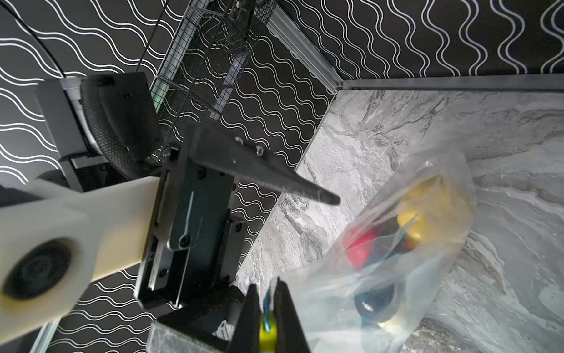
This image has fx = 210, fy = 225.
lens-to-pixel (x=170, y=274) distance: 13.1 centimetres
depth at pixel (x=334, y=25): 45.6 centimetres
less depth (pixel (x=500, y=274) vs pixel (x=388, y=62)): pixel (x=500, y=274)
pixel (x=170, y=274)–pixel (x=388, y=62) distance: 54.0 centimetres
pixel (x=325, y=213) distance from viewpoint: 47.9 centimetres
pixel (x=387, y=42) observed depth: 42.6 centimetres
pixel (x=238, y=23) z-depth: 35.9 centimetres
